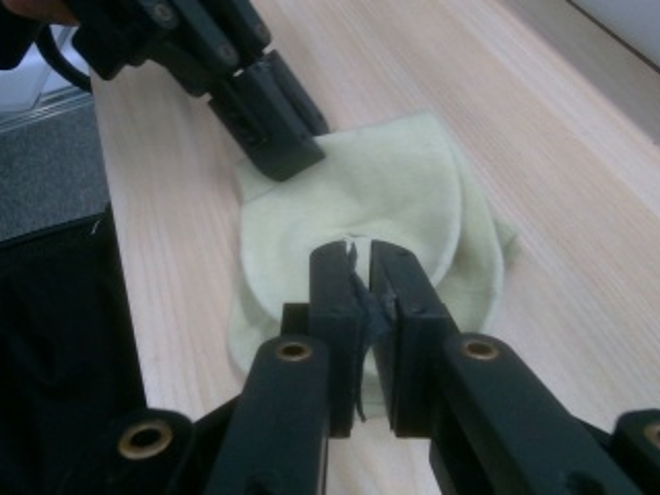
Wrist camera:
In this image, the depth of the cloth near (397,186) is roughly 145 millimeters.
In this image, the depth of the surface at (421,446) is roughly 131 millimeters.
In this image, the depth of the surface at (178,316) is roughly 155 millimeters.
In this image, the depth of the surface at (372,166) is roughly 152 millimeters.
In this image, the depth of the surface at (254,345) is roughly 147 millimeters.
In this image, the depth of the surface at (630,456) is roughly 51 millimeters.
